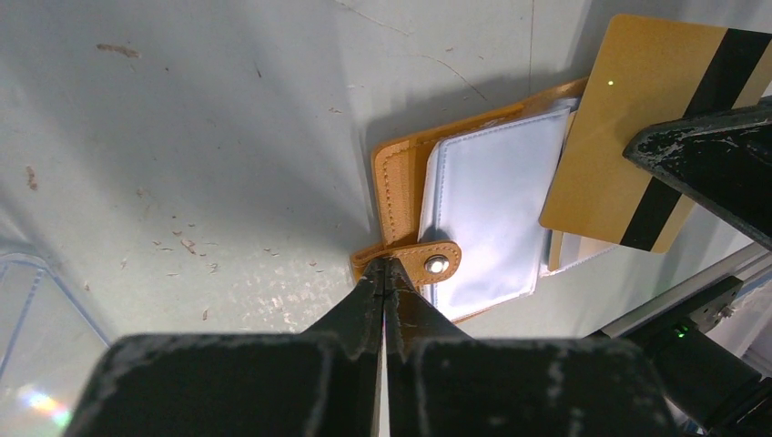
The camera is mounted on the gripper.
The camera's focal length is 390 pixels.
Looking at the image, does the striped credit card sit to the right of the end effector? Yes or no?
yes
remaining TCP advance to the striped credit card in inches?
2 inches
